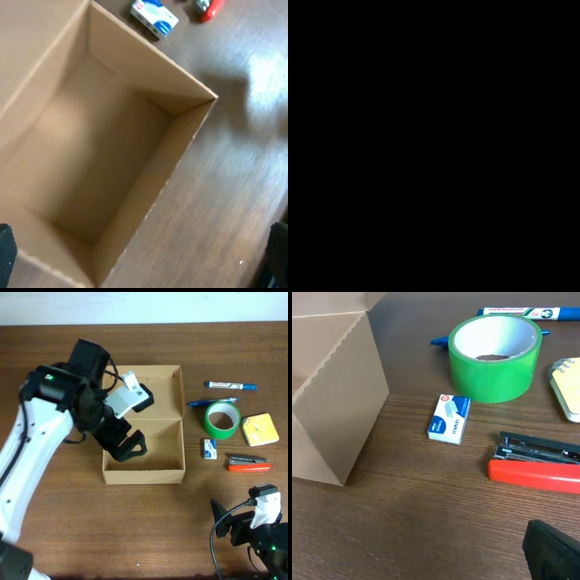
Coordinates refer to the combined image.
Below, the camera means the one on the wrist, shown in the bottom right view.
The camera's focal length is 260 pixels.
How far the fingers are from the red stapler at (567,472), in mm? Around 157 millimetres
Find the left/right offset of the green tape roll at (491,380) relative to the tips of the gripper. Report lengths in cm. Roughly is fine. 9 centimetres to the right
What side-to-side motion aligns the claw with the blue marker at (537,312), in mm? 175 millimetres to the right
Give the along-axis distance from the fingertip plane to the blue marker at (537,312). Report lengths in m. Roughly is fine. Around 0.30 metres
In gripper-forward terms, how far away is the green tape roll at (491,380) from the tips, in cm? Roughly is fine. Around 18 centimetres
